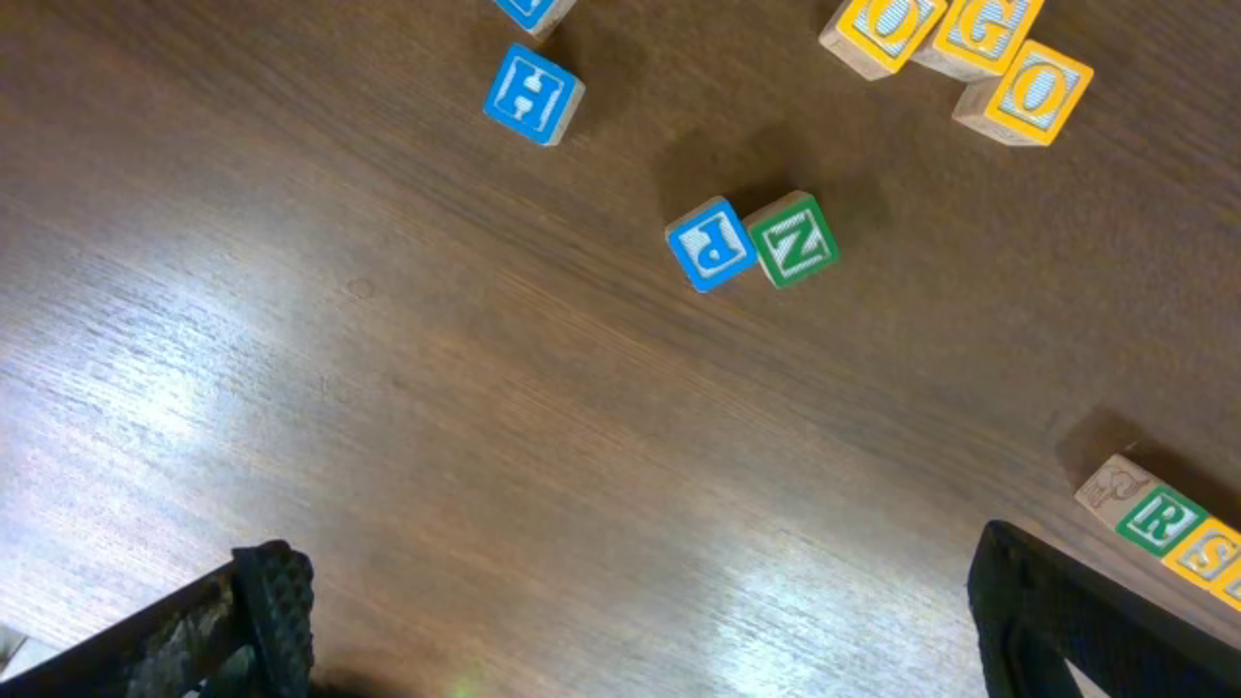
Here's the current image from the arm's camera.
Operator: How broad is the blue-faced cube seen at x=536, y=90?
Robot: 1.3 inches
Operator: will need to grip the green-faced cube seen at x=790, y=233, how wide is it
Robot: 1.2 inches
